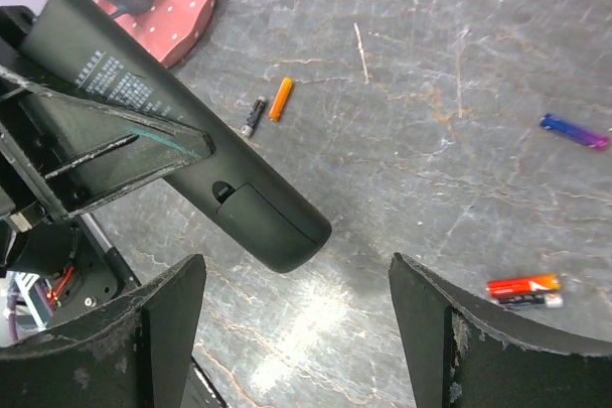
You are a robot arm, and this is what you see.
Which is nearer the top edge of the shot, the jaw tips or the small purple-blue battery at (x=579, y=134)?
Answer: The small purple-blue battery at (x=579, y=134).
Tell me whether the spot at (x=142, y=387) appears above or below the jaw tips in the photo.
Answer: Below.
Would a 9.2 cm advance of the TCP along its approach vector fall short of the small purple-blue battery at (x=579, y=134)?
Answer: Yes.
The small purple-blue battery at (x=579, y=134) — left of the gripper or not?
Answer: No.
